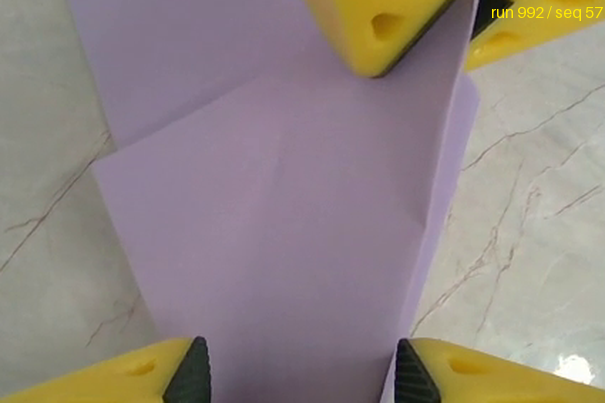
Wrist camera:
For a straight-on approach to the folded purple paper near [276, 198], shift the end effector 0 cm to the left and 1 cm up.
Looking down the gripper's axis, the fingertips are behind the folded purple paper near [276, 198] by 4 cm.
